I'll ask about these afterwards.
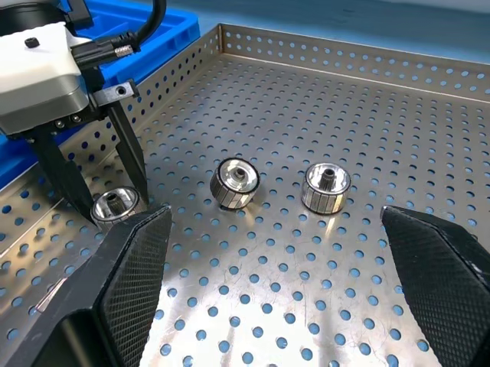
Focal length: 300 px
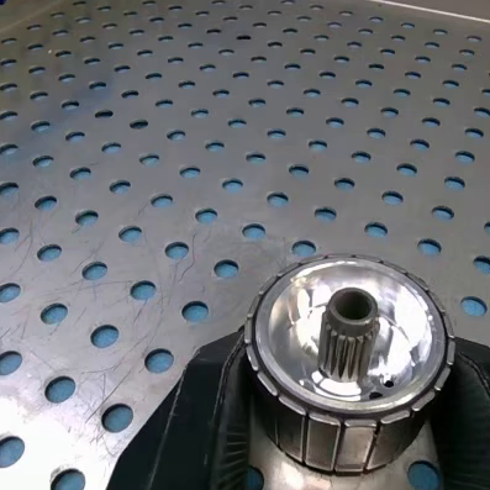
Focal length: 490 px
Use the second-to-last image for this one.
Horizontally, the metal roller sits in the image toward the right.
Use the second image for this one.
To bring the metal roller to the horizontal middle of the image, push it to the left.
